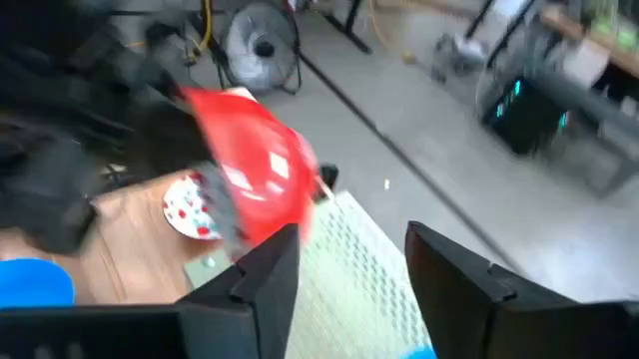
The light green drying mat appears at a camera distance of 35.0cm.
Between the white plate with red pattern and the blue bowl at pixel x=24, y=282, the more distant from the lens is the white plate with red pattern.
